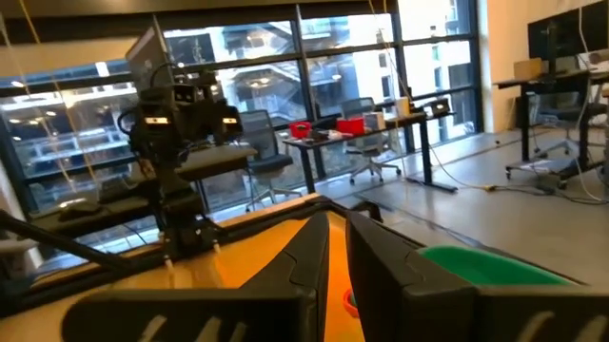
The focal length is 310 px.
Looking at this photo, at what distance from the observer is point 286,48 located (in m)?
3.75

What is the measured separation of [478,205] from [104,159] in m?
3.64

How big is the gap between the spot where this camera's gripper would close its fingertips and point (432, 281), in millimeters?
51

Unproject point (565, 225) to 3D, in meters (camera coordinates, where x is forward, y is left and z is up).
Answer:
(2.161, -1.812, -0.391)

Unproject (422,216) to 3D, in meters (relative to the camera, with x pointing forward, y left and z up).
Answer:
(2.716, -0.995, -0.401)

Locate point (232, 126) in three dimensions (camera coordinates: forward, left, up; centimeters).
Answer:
(58.1, 14.7, 8.3)

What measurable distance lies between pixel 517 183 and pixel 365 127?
162.8cm

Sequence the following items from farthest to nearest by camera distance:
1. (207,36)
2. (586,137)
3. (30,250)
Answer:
1. (207,36)
2. (586,137)
3. (30,250)

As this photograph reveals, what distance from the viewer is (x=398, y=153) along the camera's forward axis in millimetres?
4230

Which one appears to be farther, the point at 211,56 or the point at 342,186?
the point at 342,186

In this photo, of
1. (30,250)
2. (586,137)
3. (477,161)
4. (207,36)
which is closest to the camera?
(30,250)

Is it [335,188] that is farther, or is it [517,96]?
[517,96]

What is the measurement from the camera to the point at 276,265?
0.220 ft

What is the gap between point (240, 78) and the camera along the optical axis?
3590mm

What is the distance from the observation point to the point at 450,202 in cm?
286.5

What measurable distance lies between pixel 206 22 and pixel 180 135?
11.048 ft

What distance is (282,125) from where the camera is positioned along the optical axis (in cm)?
386.1

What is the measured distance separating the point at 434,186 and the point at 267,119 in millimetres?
2034

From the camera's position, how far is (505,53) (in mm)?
4563

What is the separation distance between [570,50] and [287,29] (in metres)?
2.79

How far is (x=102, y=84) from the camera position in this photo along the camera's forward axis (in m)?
3.02

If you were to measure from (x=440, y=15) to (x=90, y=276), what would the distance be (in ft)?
16.97

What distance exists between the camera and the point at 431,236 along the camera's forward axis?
237.0 centimetres

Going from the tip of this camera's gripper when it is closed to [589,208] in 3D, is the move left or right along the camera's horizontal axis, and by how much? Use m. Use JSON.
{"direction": "right", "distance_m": 2.127}

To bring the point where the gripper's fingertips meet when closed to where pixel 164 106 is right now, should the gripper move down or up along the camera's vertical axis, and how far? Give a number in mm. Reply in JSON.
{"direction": "up", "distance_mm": 117}

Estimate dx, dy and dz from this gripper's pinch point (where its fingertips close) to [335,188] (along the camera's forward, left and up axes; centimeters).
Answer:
(374.7, -30.3, -20.4)

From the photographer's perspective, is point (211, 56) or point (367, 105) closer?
point (211, 56)
